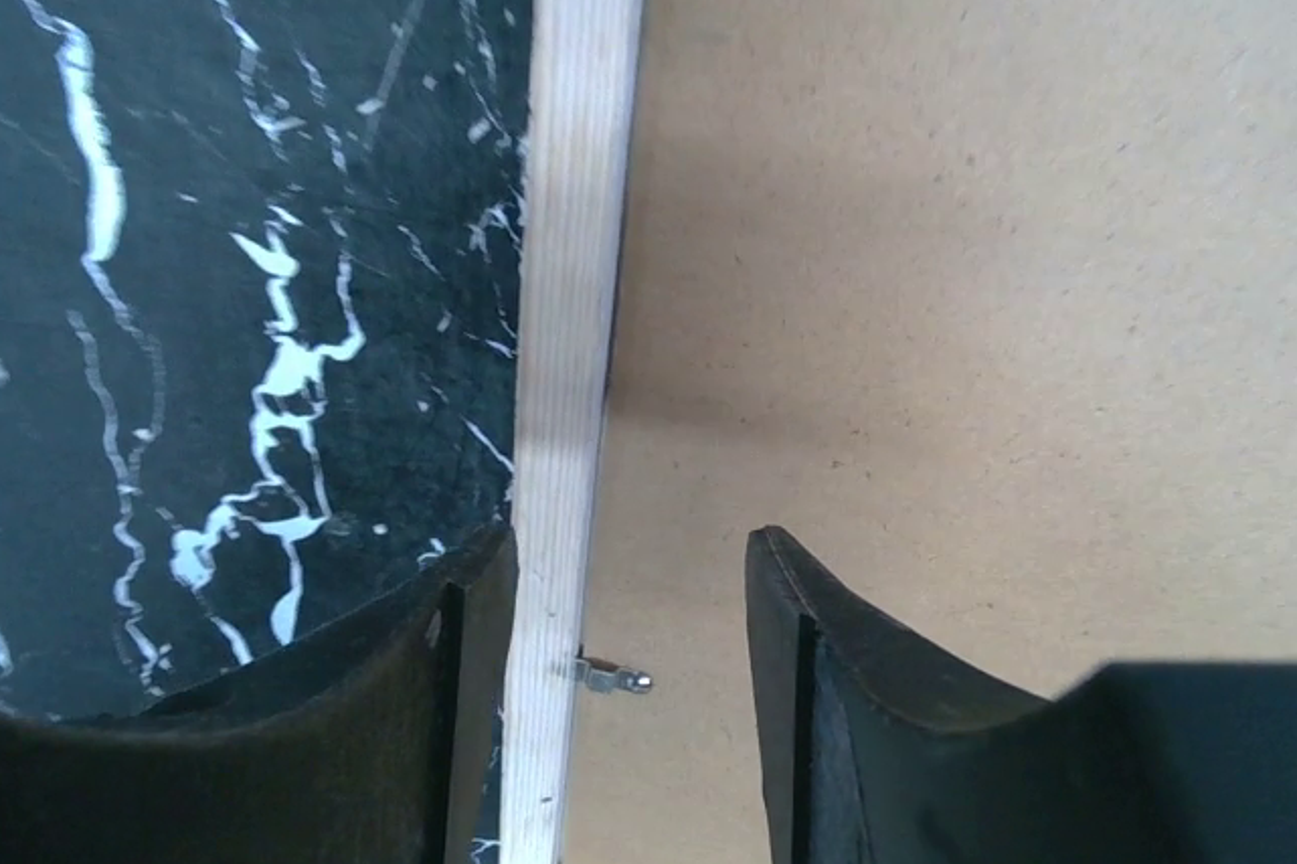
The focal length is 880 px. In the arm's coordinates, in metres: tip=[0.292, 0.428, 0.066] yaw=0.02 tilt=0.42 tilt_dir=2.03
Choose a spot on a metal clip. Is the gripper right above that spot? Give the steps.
Metal clip: pixel (608, 676)
Going straight down, the gripper lands at: (665, 438)
Gap right in the picture: about -0.014 m
Gap up in the picture: about -0.069 m
Picture right, in the arm's axes = (cos(yaw), sin(yaw)) = (cos(0.02), sin(0.02)) = (1.000, 0.020)
Picture up, in the arm's axes = (-sin(yaw), cos(yaw)) = (-0.020, 1.000)
Move = gap right * picture right + gap up * picture up = -0.014 * (1.000, 0.020) + (-0.069) * (-0.020, 1.000) = (-0.013, -0.069) m
Goal = tip + move = (0.292, 0.428) + (-0.013, -0.069) = (0.279, 0.359) m
Length of the move = sqrt((-0.013)^2 + (-0.069)^2) = 0.070 m
Lined up (within 0.02 m)? 0.070 >= 0.02, so no
